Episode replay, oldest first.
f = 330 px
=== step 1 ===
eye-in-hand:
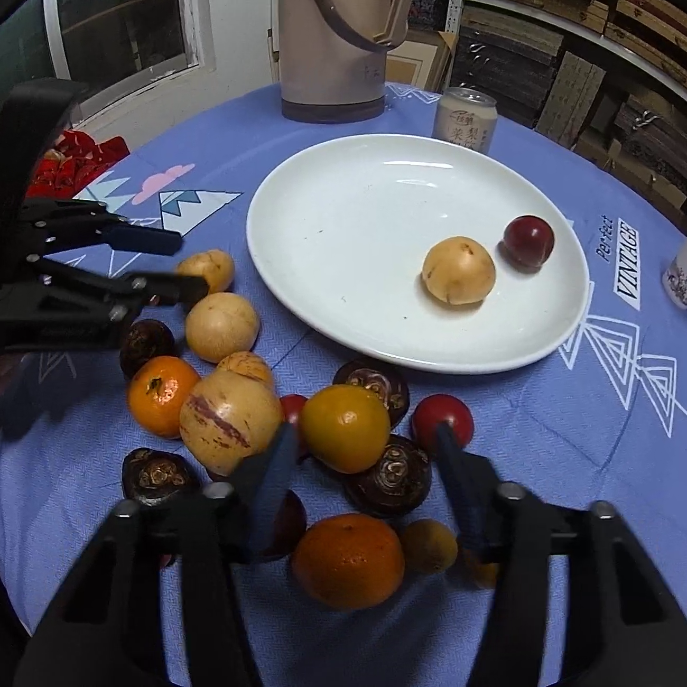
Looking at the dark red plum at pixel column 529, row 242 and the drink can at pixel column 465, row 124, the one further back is the drink can.
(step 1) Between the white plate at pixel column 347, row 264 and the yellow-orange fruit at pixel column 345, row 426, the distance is 12.9 centimetres.
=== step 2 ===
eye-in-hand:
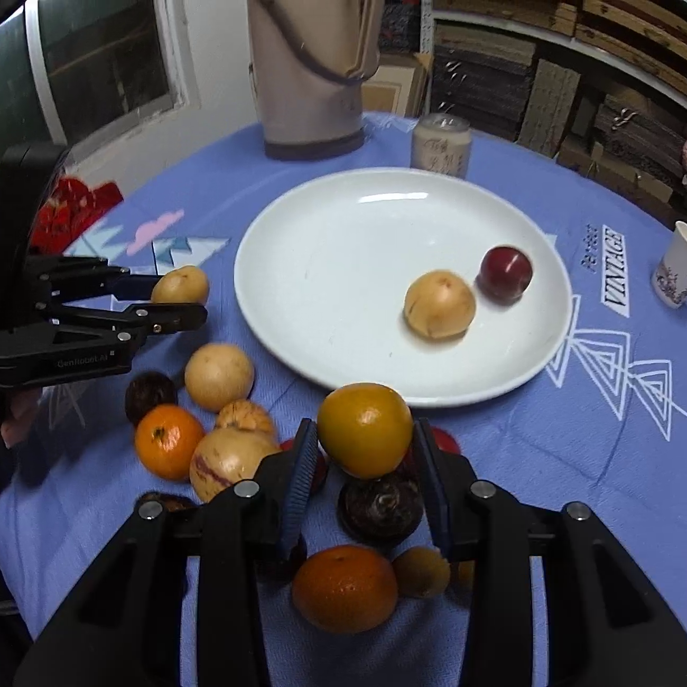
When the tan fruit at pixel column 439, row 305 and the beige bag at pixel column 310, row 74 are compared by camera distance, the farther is the beige bag.
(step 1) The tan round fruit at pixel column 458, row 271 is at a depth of 17.9 centimetres.
